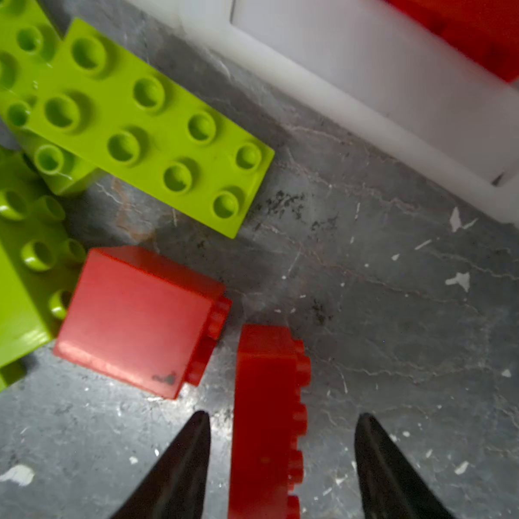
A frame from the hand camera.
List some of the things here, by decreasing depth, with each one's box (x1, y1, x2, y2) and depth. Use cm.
red toy brick: [228, 324, 311, 519]; 8.9 cm
red toy brick: [54, 247, 231, 399]; 8.7 cm
green toy brick: [26, 19, 274, 238]; 8.3 cm

